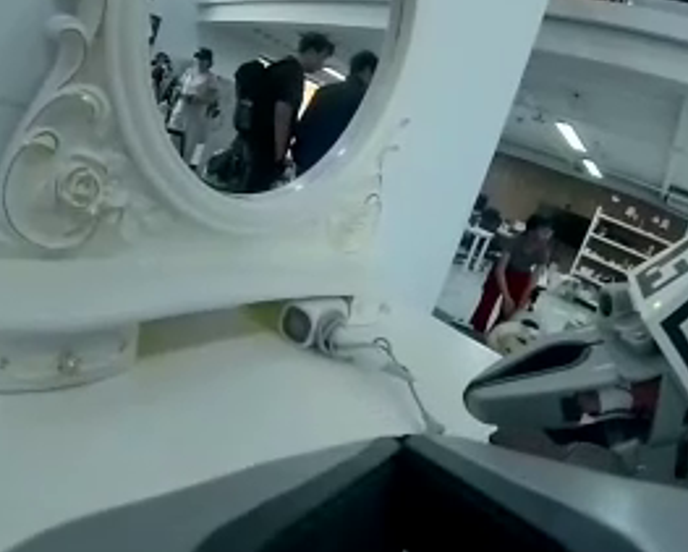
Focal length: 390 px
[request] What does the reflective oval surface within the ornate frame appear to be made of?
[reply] The reflective oval surface appears to be made of glass.
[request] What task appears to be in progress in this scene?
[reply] Handling a corded appliance
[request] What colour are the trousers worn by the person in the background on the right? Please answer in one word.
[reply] Red
[request] Which is farther away in this picture, pixel (367, 273) or pixel (108, 414)?
[reply] Pixel (367, 273).
[request] Say which is more distant from the camera: pixel (197, 417) or pixel (550, 126).
[reply] Farther: pixel (550, 126)
[request] Please compare pixel (608, 184) and the hair dryer at (317, 325) and say which is nearer to the camera.
[reply] That's the hair dryer at (317, 325).
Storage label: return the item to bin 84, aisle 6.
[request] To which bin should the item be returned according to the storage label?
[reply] The item should be returned to bin 84.
